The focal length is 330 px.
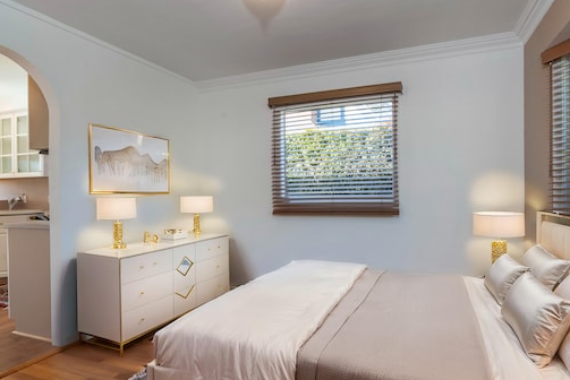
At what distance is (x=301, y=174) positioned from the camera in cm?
375

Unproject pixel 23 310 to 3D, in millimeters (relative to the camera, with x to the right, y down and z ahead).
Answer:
(-2329, 1083, 3119)

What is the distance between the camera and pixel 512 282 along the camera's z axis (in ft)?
6.14

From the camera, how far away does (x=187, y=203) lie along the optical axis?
3771 mm

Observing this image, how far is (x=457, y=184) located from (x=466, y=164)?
21 cm

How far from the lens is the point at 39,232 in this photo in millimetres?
3014

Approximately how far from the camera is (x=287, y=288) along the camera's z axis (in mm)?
2258

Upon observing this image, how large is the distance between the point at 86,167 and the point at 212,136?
61.5 inches

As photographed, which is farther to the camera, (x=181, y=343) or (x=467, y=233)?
(x=467, y=233)

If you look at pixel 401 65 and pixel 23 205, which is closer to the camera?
pixel 401 65

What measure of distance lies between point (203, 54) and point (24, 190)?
14.3ft

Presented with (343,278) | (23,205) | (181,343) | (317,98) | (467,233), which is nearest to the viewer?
(181,343)

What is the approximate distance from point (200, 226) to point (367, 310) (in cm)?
275

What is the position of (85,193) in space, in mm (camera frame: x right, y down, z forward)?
(-1764, 36, 3065)

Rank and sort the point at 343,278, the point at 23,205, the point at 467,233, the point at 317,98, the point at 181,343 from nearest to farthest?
1. the point at 181,343
2. the point at 343,278
3. the point at 467,233
4. the point at 317,98
5. the point at 23,205

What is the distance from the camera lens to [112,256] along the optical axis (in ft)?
9.05

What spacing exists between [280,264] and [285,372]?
2.43 meters

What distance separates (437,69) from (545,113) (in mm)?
1084

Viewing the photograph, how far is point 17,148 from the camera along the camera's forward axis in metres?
5.49

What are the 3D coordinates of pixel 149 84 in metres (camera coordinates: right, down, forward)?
(-1.48, -1.17, 3.73)

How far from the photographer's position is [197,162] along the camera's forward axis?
171 inches

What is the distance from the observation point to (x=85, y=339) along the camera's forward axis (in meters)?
2.97

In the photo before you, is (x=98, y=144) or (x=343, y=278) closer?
(x=343, y=278)
